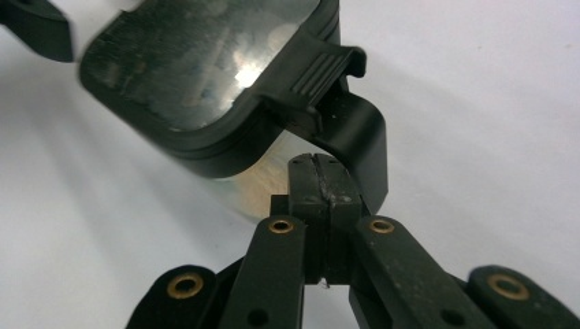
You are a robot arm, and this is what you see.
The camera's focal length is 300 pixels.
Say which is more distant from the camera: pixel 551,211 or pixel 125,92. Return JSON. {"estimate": "pixel 551,211"}
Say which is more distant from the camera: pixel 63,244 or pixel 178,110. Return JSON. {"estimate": "pixel 63,244"}
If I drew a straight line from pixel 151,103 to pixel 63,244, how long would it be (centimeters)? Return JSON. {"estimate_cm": 14.5}
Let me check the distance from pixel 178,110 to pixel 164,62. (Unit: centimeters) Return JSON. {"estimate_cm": 2.2}
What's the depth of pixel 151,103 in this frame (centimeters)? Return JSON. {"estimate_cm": 8.8}
